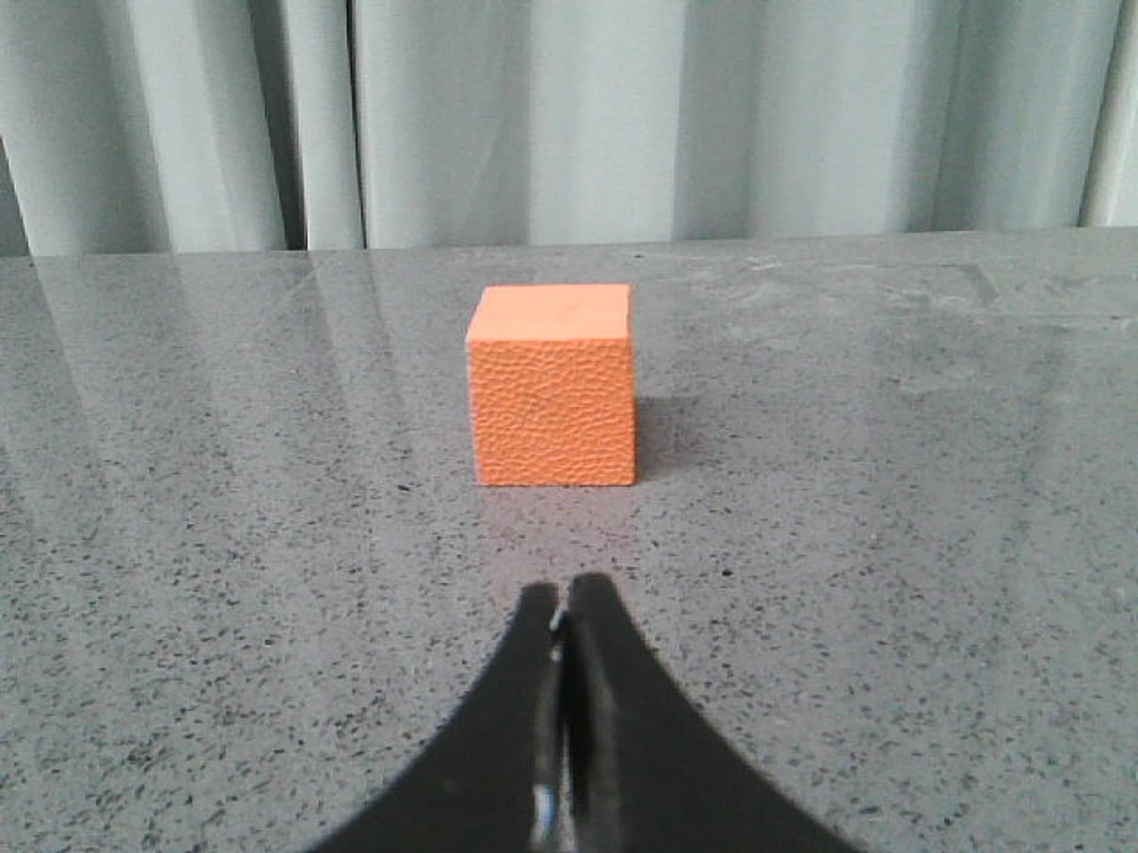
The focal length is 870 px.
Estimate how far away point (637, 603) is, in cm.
26.7
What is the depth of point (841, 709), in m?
0.226
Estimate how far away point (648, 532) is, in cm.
30.2
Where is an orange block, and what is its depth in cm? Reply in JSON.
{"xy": [553, 382], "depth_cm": 31.0}
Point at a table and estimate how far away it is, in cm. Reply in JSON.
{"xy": [925, 535], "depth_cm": 29.5}
